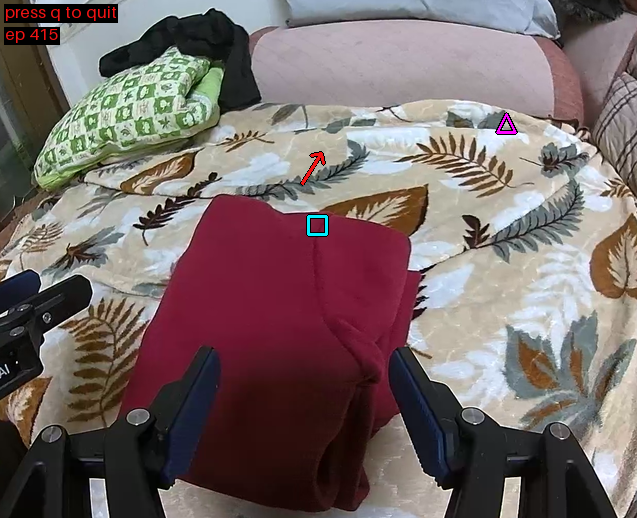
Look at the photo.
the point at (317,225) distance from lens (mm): 274
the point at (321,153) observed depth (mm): 474
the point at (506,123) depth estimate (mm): 480
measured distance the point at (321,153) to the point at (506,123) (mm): 355
